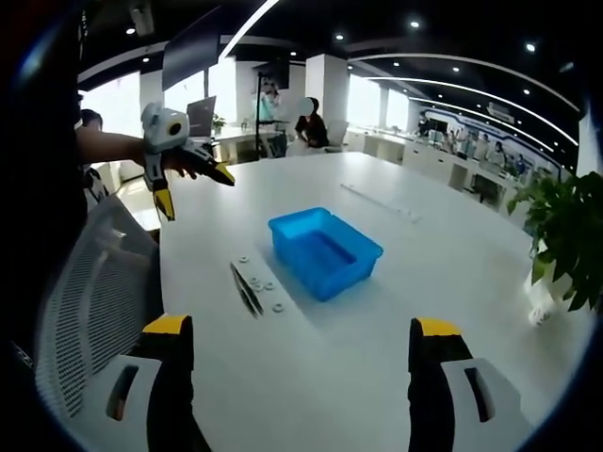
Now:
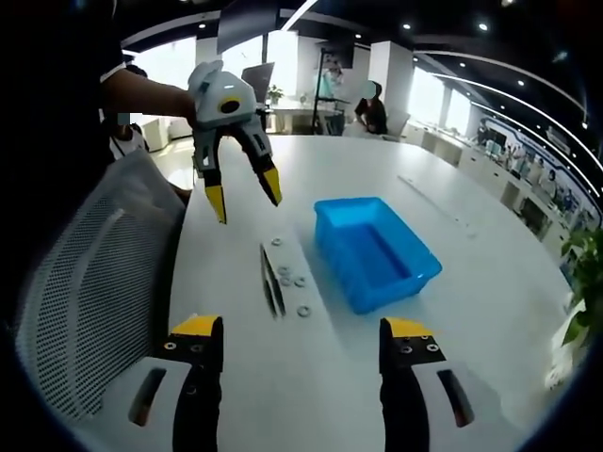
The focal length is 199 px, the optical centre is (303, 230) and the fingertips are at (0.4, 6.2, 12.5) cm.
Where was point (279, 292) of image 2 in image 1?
[254, 297]
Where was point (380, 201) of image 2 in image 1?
[323, 210]
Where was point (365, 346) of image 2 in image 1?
[334, 328]
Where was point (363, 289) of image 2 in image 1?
[319, 278]
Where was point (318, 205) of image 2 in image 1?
[272, 223]
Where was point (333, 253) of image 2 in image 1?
[290, 259]
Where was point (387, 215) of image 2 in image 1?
[331, 219]
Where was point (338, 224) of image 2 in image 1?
[291, 235]
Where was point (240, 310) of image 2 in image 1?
[226, 317]
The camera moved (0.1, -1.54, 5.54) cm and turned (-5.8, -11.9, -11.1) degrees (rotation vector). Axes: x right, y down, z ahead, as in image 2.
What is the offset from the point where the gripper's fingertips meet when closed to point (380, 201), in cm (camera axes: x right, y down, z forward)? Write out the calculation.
Match in image 1: (323, 210)
Lens distortion: small
Corrected for the turn = (323, 210) rotated by (5.8, 11.9, 11.1) degrees = (372, 197)
Shift in x = 372 − 380 = -8 px, too small to triangulate
Depth by eye ≈ 31.2 cm
Right of the camera ≈ 12.7 cm
Down from the camera ≈ -4.7 cm
From the fingertips = (right, down, depth) − fingertips = (12.7, -4.7, 31.2) − (0.4, 6.2, 12.5) = (12.3, -10.9, 18.7) cm
Would the fingertips close on that exact spot? no
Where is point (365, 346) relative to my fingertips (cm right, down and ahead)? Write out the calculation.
Match in image 1: (334, 328)
Lens distortion: too large to triangulate
Depth by eye ≈ 17.8 cm
Right of the camera ≈ 6.5 cm
Down from the camera ≈ 12.3 cm
From the fingertips = (right, down, depth) − fingertips = (6.5, 12.3, 17.8) − (0.4, 6.2, 12.5) = (6.1, 6.1, 5.3) cm
Would the fingertips close on that exact spot? no
